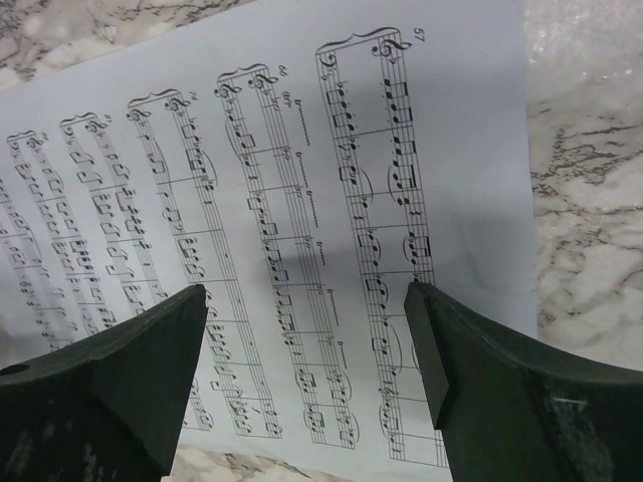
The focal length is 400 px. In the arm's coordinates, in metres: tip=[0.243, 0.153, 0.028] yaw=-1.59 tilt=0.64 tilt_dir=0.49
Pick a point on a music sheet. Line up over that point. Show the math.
Music sheet: pixel (302, 158)
Where the gripper would land: (324, 278)
Error right in the picture ≈ -0.007 m
Error up in the picture ≈ 0.050 m
Picture right, in the arm's axes = (cos(yaw), sin(yaw)) = (cos(-1.59), sin(-1.59)) = (-0.019, -1.000)
Picture up, in the arm's axes = (-sin(yaw), cos(yaw)) = (1.000, -0.019)
Move = error right × picture right + error up × picture up = -0.007 × (-0.019, -1.000) + 0.050 × (1.000, -0.019) = (0.050, 0.006) m
New position = tip + move = (0.243, 0.153) + (0.050, 0.006) = (0.293, 0.159) m
Distance to move = √(0.050² + 0.006²) = 0.050 m
Already lined up (within 0.02 m)? 0.050 ≥ 0.02, so no
